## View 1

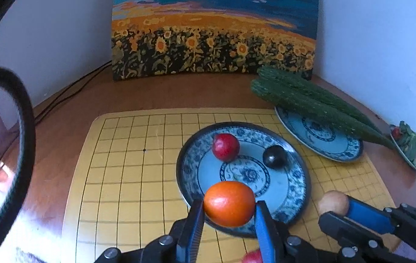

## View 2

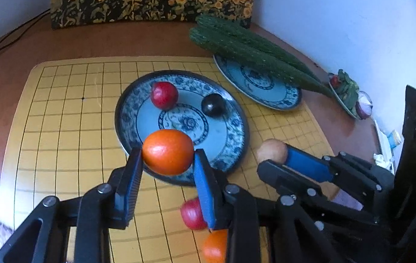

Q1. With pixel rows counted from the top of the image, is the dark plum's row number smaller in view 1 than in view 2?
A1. no

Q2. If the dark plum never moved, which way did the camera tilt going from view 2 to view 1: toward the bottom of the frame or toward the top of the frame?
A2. toward the top of the frame

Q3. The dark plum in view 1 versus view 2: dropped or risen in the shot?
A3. dropped

